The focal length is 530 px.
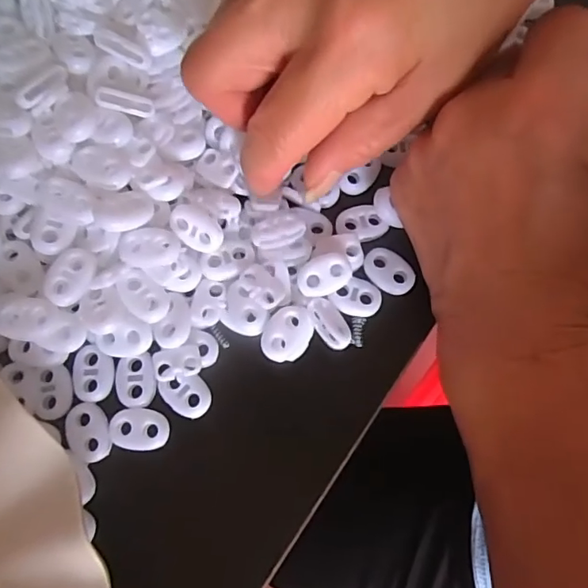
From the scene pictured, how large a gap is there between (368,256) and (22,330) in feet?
0.45

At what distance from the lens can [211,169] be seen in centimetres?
21.9

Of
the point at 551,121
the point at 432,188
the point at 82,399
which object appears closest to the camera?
the point at 551,121

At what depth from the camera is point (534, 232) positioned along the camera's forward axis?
0.17m

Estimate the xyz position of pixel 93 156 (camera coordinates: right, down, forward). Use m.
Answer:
(-0.076, -0.052, 0.200)

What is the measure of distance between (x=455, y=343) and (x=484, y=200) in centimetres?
5.3

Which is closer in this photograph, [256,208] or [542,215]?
[542,215]

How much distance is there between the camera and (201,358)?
212 mm

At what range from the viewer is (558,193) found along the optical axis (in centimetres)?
15.9

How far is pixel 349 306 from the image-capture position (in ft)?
0.71

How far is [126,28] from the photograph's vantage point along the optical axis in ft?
0.71

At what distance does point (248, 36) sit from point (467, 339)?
124 millimetres

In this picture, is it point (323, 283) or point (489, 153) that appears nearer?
point (489, 153)

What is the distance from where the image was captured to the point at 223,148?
221 millimetres

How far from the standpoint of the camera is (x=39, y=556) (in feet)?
0.59

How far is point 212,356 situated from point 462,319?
97 millimetres

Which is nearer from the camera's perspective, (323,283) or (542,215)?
(542,215)

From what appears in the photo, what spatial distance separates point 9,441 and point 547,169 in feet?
0.65

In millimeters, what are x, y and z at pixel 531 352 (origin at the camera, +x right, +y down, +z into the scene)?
(78, 19, 174)

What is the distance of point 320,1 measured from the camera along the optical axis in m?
0.15

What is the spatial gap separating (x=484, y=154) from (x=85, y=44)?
160mm

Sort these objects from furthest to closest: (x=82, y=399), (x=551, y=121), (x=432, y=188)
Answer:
(x=82, y=399)
(x=432, y=188)
(x=551, y=121)

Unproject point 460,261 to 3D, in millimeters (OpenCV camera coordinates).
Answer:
(58, -12, 187)
